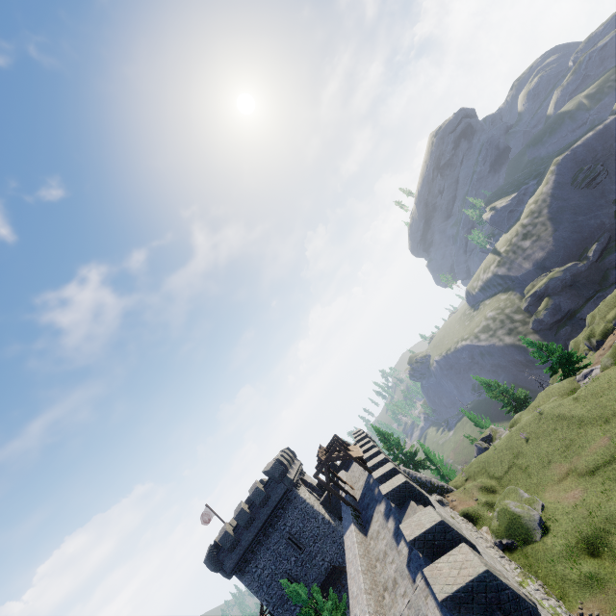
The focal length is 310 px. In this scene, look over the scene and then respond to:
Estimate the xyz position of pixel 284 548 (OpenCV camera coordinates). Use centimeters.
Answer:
(-241, 2458, 3153)

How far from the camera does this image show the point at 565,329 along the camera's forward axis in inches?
2810

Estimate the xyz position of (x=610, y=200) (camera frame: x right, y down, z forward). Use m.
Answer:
(77.34, -27.42, 78.69)

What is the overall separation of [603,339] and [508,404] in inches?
649

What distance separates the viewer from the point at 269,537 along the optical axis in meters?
31.9

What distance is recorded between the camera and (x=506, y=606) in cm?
679

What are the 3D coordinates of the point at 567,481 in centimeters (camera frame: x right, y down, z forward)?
(2082, 1394, 2472)

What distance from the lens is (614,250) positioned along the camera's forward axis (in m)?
71.1

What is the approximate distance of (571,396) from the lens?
31.3m

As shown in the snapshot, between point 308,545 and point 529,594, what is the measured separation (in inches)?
815

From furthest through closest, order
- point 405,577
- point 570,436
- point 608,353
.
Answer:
1. point 608,353
2. point 570,436
3. point 405,577

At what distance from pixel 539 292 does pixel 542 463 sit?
63414mm

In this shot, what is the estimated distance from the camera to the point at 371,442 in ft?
89.7

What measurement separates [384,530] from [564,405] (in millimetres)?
25063

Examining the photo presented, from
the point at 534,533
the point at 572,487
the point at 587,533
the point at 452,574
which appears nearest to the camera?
the point at 452,574

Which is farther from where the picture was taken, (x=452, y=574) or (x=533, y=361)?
(x=533, y=361)

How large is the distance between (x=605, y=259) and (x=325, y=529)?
282 feet

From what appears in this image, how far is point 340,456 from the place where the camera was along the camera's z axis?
23.9 meters

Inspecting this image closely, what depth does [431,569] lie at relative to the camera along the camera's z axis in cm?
801

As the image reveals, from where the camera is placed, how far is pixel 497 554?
72.1ft

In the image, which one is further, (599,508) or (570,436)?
(570,436)

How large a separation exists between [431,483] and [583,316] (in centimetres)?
6206
